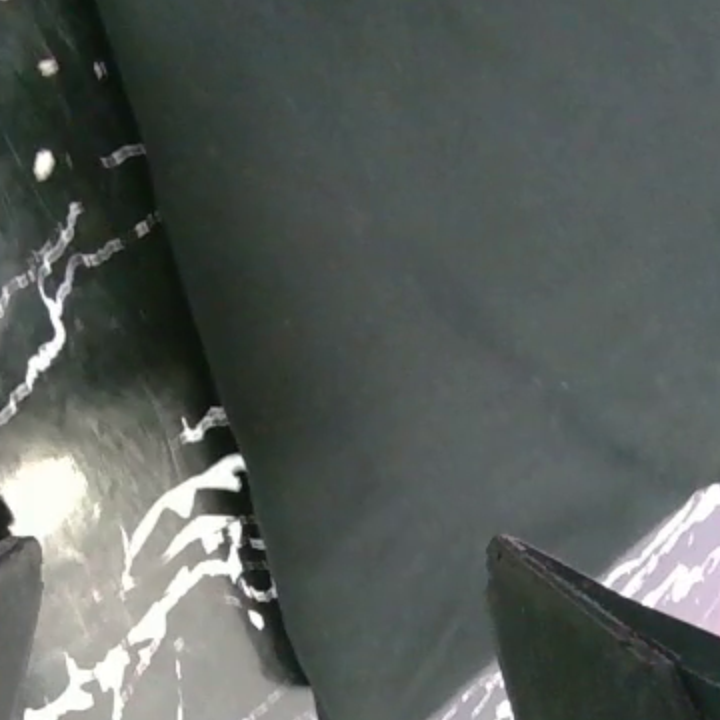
> Am I to the right of the black cloth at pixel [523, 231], meaning I should slide left?
A. No
B. Yes
A
> Suppose you drive the end effector forward by 20cm. Would you still come up short of the black cloth?
A. No
B. Yes
A
